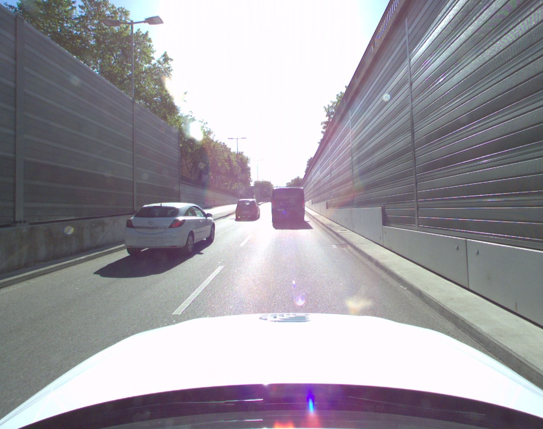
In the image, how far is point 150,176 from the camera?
13.0 meters

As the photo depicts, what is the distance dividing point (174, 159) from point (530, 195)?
1506 cm

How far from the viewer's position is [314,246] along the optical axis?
9853mm

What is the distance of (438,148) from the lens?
520 centimetres

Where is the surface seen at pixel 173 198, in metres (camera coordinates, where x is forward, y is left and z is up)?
(15.78, 4.92, 0.82)

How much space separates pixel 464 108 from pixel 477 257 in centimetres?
211

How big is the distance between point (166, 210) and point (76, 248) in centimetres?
272

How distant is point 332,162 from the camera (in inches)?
687

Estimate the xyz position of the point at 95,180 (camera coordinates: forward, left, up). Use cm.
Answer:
(934, 523, 102)

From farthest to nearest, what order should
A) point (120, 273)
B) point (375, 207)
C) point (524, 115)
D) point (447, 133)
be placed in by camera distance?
1. point (375, 207)
2. point (120, 273)
3. point (447, 133)
4. point (524, 115)

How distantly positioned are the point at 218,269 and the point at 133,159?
7.00 m

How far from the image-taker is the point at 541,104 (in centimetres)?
300

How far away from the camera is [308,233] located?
1349 cm

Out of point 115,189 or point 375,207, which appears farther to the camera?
point 115,189

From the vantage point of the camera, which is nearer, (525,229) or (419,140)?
(525,229)

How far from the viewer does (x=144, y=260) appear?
26.0 ft

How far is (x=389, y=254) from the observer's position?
7.50 m

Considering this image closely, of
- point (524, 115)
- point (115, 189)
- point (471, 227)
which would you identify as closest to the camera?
point (524, 115)

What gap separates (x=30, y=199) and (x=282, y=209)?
12.7 metres

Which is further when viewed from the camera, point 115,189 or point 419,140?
point 115,189

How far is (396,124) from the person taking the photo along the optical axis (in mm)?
7095

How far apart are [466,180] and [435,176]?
3.16 feet

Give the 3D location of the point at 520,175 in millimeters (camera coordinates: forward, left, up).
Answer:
(3369, -2798, 443)
